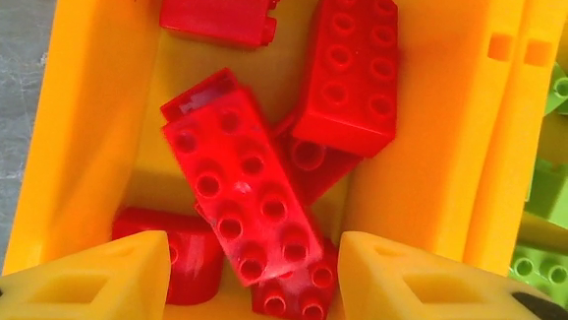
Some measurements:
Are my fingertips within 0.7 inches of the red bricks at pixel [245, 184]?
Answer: No.
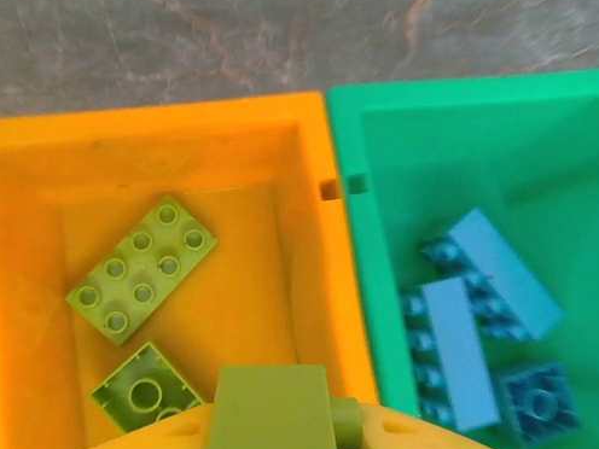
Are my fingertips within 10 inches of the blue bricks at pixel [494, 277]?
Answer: Yes.
